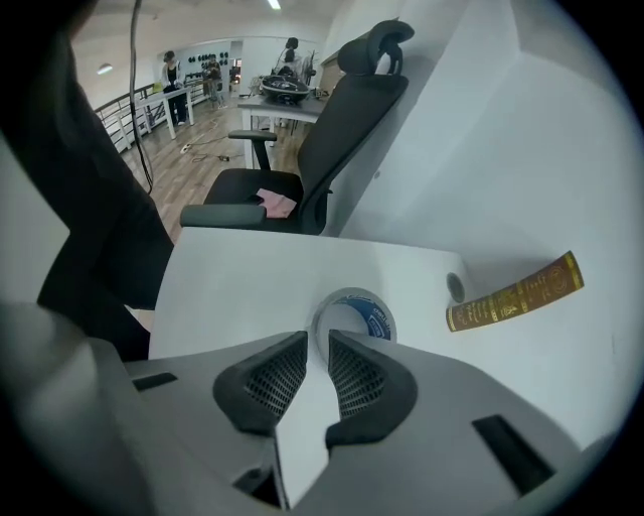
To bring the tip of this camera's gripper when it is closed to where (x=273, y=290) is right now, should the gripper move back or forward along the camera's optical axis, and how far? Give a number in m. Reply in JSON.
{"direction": "forward", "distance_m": 0.071}

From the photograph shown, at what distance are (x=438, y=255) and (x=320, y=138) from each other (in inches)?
20.33

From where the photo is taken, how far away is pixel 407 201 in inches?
19.91

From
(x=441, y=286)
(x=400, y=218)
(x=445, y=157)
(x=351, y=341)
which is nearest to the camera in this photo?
(x=351, y=341)

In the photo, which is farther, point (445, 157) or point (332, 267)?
point (445, 157)

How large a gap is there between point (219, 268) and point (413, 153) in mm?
532

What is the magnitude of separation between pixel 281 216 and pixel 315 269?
53.4 cm

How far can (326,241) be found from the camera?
9.18 inches

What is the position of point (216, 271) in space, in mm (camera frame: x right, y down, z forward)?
(-134, 22, 172)

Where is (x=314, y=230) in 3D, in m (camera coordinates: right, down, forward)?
(-0.027, -0.094, 0.587)

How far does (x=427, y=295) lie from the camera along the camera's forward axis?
0.22 metres

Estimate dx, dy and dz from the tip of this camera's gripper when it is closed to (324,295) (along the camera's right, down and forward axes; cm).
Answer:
(1.1, -0.1, 8.2)

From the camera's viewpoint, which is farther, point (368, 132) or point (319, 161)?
point (319, 161)

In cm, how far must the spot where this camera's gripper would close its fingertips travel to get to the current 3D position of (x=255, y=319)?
8.7

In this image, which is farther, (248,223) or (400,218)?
(400,218)

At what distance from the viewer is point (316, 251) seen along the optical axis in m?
0.22

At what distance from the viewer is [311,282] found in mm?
194

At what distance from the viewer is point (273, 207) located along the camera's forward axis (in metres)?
0.68

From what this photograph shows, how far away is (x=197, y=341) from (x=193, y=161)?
2.26 meters

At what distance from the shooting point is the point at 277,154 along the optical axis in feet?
5.55

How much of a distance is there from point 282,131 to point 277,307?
116.67 inches

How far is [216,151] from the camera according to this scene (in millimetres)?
1531

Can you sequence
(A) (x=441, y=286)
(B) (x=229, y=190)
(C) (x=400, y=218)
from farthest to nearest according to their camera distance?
(B) (x=229, y=190), (C) (x=400, y=218), (A) (x=441, y=286)

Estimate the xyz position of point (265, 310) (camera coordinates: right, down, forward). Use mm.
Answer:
(-65, 65, 164)

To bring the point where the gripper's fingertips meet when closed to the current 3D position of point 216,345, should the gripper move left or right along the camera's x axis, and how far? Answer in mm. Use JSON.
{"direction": "left", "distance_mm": 107}

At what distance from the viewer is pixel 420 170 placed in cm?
39.5

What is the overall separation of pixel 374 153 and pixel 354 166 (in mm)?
121
